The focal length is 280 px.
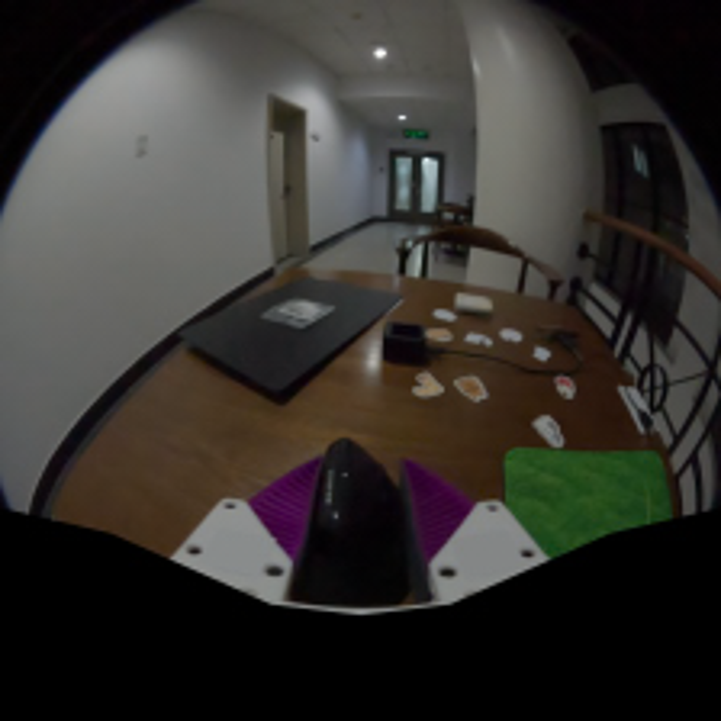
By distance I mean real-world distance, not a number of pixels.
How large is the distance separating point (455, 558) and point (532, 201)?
59.84 inches

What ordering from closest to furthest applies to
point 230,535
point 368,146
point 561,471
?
point 230,535, point 561,471, point 368,146

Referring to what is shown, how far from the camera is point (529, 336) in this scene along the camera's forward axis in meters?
0.396

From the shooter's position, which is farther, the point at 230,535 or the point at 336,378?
the point at 336,378

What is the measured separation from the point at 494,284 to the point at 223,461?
66.93 inches

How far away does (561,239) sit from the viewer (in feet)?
3.382

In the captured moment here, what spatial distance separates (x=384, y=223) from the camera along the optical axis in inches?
246.13

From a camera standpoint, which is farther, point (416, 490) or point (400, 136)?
point (400, 136)

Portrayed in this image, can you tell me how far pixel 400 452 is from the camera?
22.6 centimetres

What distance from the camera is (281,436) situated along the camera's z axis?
238 mm

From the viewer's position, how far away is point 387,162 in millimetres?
5278

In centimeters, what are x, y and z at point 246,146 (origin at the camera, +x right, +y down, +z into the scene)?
(-101.0, -187.3, 176.9)

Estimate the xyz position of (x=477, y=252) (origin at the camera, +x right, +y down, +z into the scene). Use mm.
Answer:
(722, -660, 1548)

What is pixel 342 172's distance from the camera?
393.4 cm

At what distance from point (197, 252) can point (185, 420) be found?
2036mm

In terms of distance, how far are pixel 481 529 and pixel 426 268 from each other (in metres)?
1.235

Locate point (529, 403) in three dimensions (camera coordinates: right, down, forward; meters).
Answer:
(0.187, 0.049, 0.270)

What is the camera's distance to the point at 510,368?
324mm

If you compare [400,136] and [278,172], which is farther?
[400,136]

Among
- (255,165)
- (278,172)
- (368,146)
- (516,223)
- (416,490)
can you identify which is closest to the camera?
(416,490)

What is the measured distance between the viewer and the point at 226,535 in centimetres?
7.2

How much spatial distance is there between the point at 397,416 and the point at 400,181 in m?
6.726

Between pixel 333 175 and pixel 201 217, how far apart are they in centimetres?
278.0
